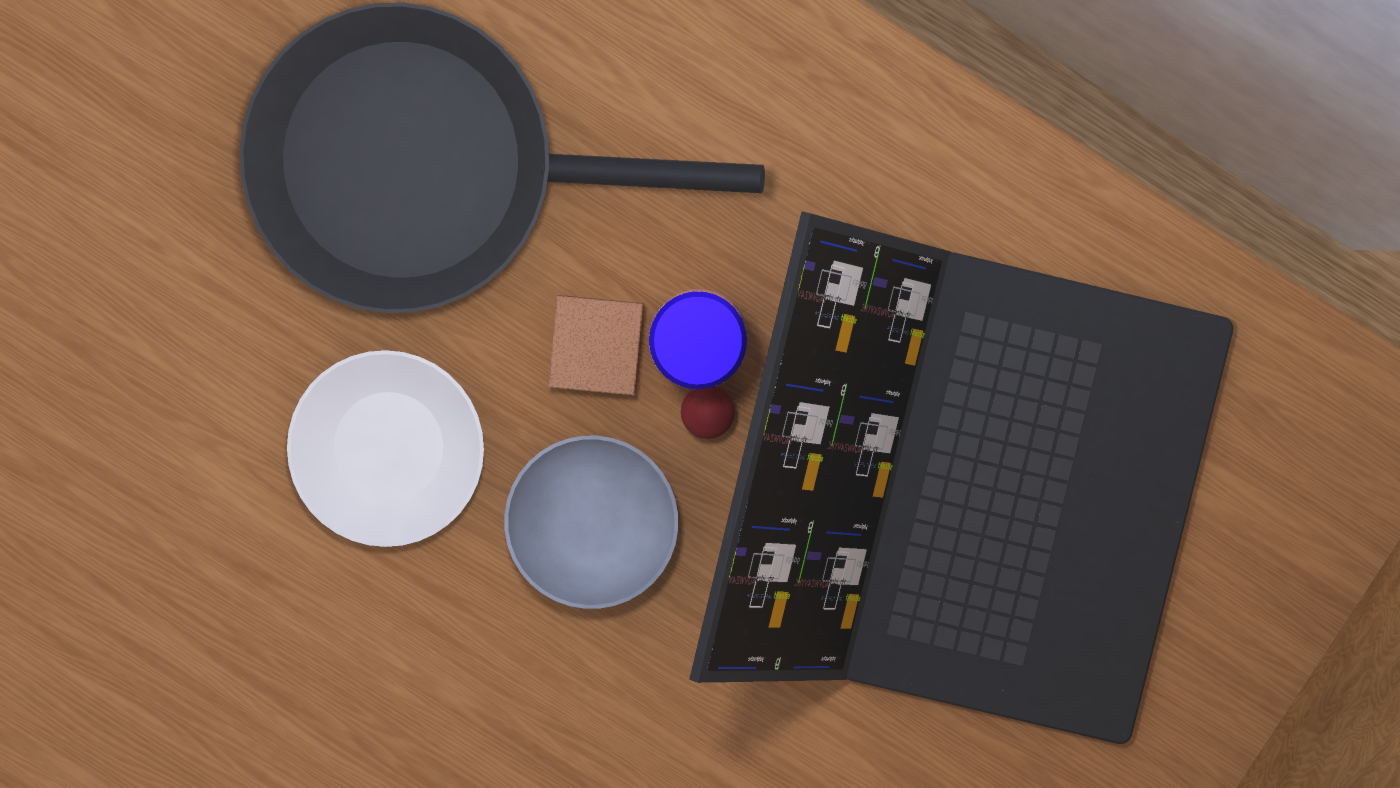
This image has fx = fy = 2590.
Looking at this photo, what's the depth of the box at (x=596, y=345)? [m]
2.03
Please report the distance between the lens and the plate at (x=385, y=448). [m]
2.06
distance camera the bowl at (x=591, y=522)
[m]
2.06
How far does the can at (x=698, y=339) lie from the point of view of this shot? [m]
1.95
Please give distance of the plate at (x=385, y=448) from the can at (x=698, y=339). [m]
0.29
